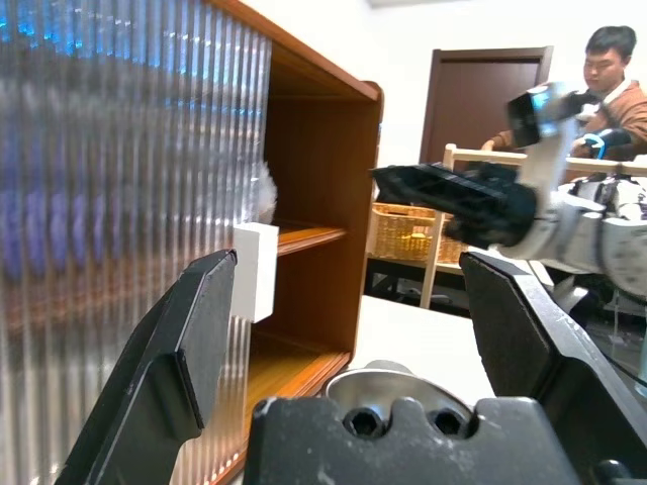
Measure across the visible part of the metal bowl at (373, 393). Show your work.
True size ≈ 12.6 cm
Endpoints: (324, 388), (463, 404)
Size in pixels = sqrt((463 - 324)^2 + (404 - 388)^2) = 140 px
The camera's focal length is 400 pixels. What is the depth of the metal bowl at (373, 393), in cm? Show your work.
Depth = focal length * true size / size in pixels = 400 * 12.6 / 140 = 36.0 cm
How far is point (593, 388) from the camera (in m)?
0.065
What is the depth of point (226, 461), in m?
0.282
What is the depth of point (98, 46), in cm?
17.5
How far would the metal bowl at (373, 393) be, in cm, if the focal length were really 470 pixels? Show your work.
Depth = focal length * true size / size in pixels = 470 * 12.6 / 140 = 42.3 cm
